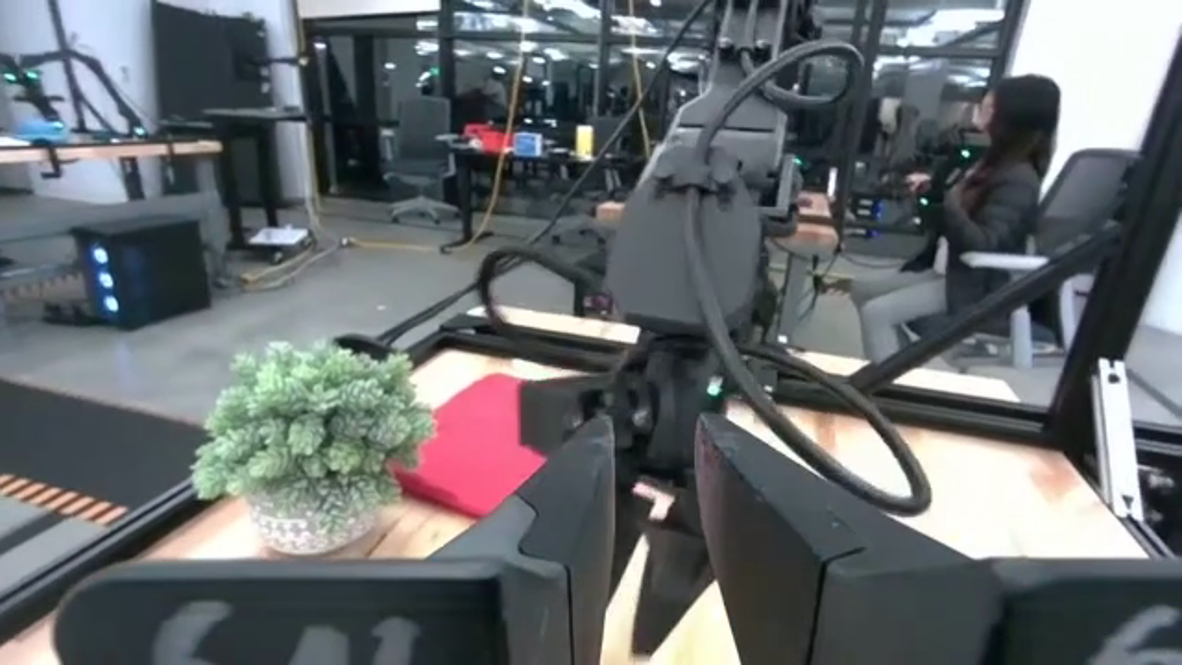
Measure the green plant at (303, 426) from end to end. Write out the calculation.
Real size ≈ 13.3 cm
Endpoints: (214, 411), (417, 446)
Size in the image = sqrt((417 - 214)^2 + (446 - 411)^2) = 206 px
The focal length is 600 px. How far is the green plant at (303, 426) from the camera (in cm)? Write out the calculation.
Distance = focal length * real size / size in the image = 600 * 13.3 / 206 = 38.7 cm
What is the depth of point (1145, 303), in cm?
56.5
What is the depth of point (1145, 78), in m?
3.502
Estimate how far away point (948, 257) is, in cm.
207.3
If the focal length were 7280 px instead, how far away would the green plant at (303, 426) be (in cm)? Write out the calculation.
Distance = focal length * real size / size in the image = 7280 * 13.3 / 206 = 470.0 cm
